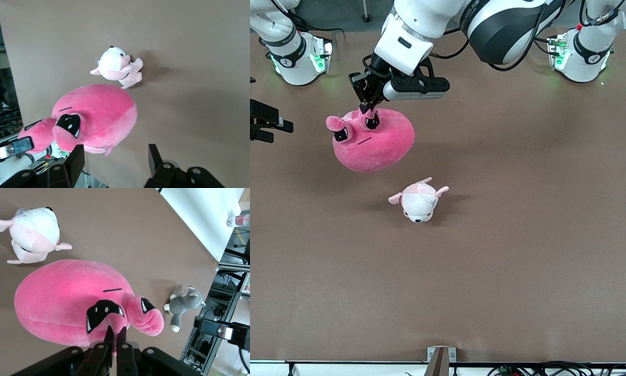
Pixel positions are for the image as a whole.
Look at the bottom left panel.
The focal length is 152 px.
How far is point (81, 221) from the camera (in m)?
0.532
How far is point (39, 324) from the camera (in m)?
0.176
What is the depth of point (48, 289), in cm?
18.5
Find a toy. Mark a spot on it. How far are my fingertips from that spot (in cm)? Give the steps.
Where the fingertips would meet: pixel (116, 341), depth ~ 16.4 cm
Toy: pixel (66, 293), depth ~ 18.5 cm
Ahead = object depth - fingertip depth = 18.5 - 16.4 = 2.1 cm
Right of the fingertips ~ -6.3 cm
Down from the fingertips ~ -5.0 cm
Total distance = sqrt(ahead**2 + right**2 + down**2) = sqrt(2.1**2 + (-6.3)**2 + (-5.0)**2) = 8.3 cm
